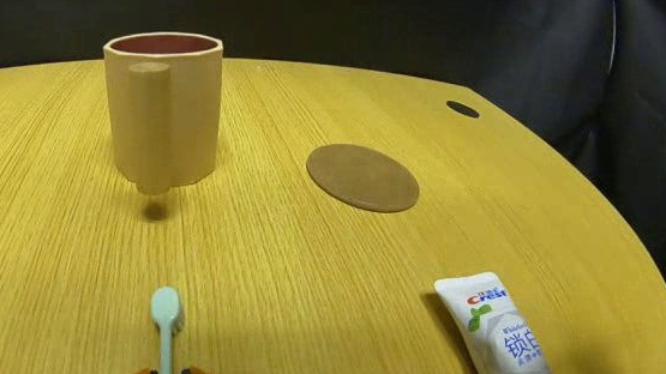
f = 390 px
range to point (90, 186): 212 millimetres
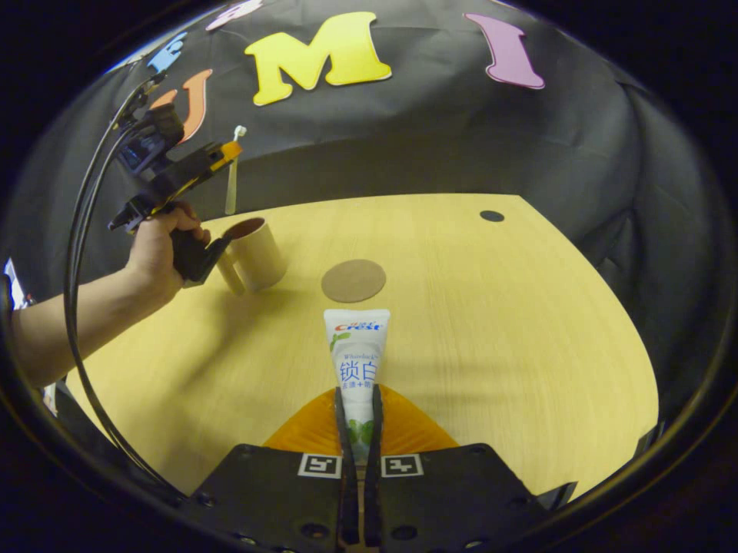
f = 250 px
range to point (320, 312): 300 millimetres
